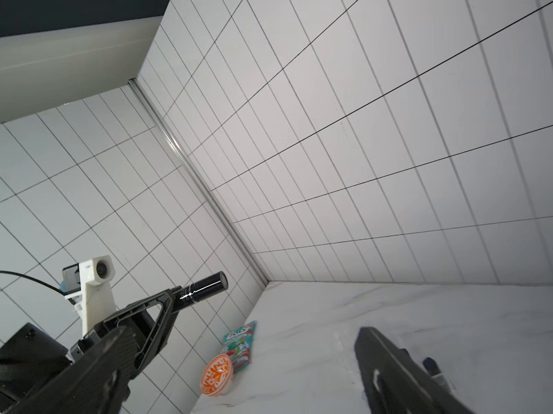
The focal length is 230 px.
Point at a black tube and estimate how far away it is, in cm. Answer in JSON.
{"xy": [209, 286], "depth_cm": 26.7}
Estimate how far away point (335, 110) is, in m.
0.53
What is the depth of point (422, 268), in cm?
61.7
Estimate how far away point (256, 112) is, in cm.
64.4
